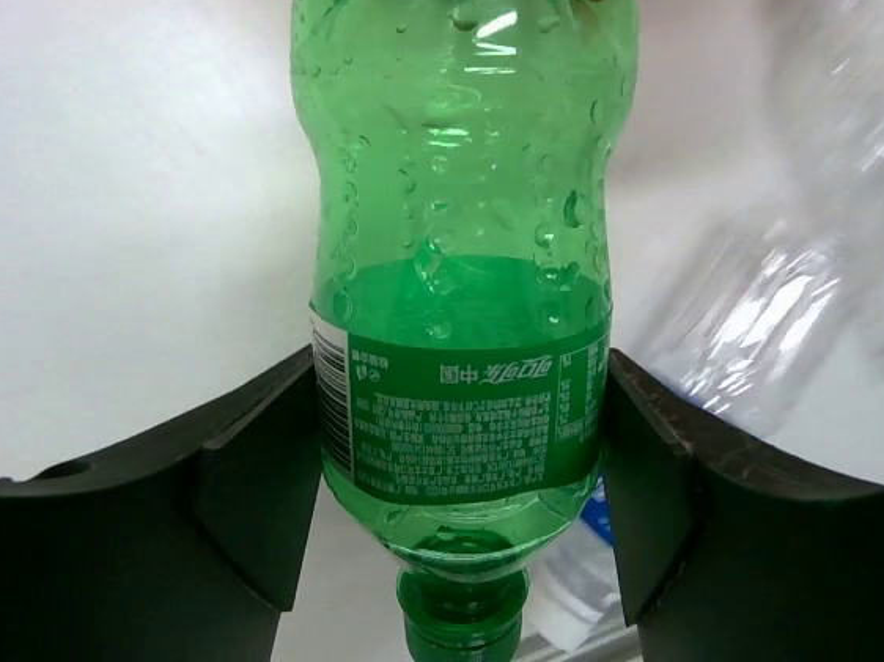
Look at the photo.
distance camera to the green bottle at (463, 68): 9.5 centimetres.
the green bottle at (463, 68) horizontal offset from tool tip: Right 0.2 centimetres.
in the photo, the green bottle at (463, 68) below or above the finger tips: Above.
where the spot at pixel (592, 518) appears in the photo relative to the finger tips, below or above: Below.
